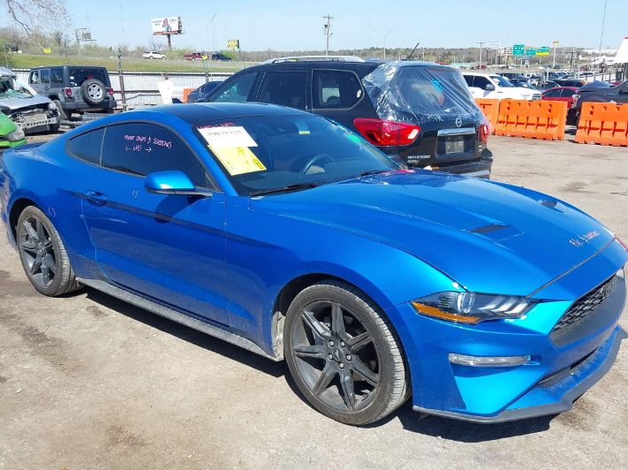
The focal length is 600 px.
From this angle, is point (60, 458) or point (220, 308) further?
point (220, 308)

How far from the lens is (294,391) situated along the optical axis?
3507mm

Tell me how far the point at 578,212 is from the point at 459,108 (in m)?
3.40

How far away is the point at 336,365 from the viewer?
311 centimetres

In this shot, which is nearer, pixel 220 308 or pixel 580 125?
pixel 220 308

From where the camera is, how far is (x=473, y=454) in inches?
114

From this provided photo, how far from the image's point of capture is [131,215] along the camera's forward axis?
13.1 feet

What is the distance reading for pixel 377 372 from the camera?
3.00 metres

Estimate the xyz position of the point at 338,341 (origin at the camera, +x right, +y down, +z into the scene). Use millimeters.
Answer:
(126, 540, 3052)

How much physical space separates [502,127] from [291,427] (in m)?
16.4

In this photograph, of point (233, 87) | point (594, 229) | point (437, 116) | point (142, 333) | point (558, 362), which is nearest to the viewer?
point (558, 362)

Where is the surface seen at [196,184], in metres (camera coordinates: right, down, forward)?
(-0.70, -0.30, 3.66)

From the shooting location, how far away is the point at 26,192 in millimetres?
4860

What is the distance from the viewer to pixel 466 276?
8.76 ft

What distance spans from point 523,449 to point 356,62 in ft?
16.5

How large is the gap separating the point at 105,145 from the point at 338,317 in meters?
2.38

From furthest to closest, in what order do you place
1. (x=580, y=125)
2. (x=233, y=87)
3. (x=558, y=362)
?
(x=580, y=125) → (x=233, y=87) → (x=558, y=362)

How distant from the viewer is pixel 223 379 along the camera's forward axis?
3.67 meters

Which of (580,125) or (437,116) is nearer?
(437,116)

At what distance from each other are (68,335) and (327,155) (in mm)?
2238

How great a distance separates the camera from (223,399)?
3434mm

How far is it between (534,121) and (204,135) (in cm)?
1540

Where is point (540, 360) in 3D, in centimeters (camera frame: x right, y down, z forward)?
(101, 56, 265)
